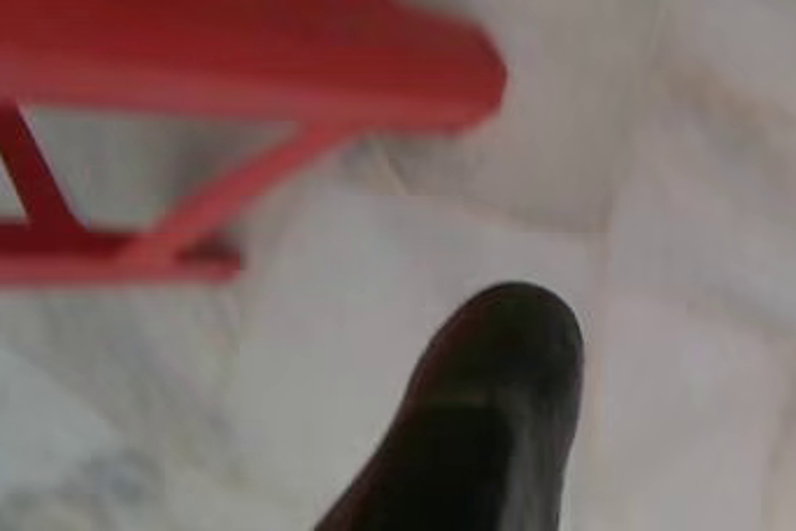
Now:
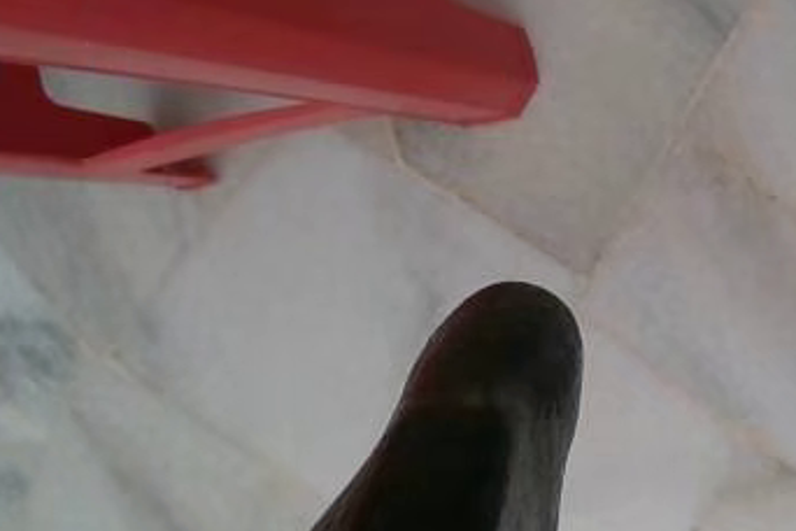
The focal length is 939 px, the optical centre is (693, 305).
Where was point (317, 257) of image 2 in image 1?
[352, 304]
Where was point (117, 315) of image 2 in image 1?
[188, 423]
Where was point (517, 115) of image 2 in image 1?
[497, 109]
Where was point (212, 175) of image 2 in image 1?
[240, 260]
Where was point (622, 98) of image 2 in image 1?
[587, 60]
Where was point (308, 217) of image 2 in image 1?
[334, 270]
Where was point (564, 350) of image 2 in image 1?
on the gripper
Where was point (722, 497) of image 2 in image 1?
[791, 415]
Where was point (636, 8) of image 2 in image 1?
out of view
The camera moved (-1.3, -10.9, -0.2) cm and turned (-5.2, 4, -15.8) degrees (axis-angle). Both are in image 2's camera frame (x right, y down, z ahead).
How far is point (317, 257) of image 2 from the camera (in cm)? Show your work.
Same point in image 1: (352, 304)
Lens distortion: small
With the camera's turn undone = (352, 304) rotated by (5.2, -4, 15.8) degrees = (299, 113)
Disparity in y = 113 - 257 = -144 px
Pixels from centre = 113 - 305 = -192 px
Depth = (focal length * move down - pixels from centre * move ahead) / disparity = (939 * (-10.9) - (-192) * (-0.2)) / (-144) = (-10235.1 - 38.4) / (-144) = -10273.5 / (-144) = 71.3 cm
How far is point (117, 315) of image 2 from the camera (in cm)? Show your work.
Same point in image 1: (188, 423)
Lens distortion: small
With the camera's turn undone = (188, 423) rotated by (5.2, -4, 15.8) degrees = (99, 185)
Disparity in y = 185 - 315 = -130 px
Pixels from centre = 185 - 305 = -120 px
Depth = (focal length * move down - pixels from centre * move ahead) / disparity = (939 * (-10.9) - (-120) * (-0.2)) / (-130) = (-10235.1 - 24) / (-130) = -10259.1 / (-130) = 78.9 cm
